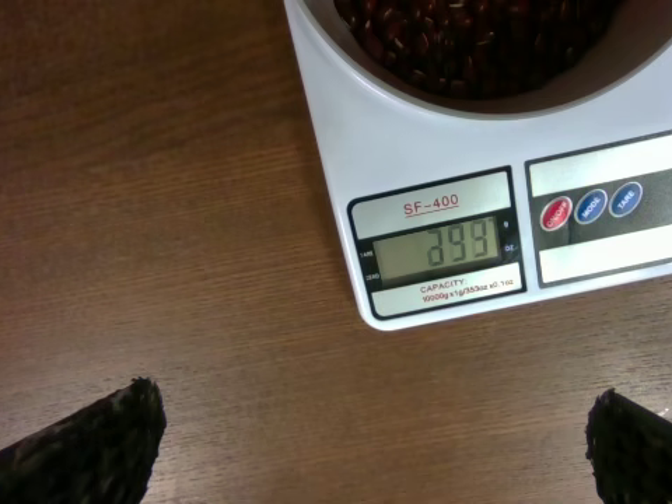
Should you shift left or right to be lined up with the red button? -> right
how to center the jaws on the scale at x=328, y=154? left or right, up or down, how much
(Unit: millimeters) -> left by 22 millimeters, up by 28 millimeters
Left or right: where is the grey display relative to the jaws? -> right
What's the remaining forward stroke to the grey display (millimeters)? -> 104 millimeters
